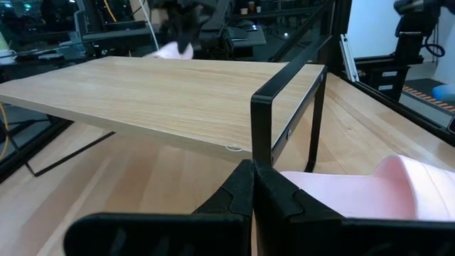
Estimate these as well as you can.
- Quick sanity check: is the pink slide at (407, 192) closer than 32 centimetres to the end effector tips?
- yes
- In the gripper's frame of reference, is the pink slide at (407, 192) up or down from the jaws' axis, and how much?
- down: 7.2 centimetres
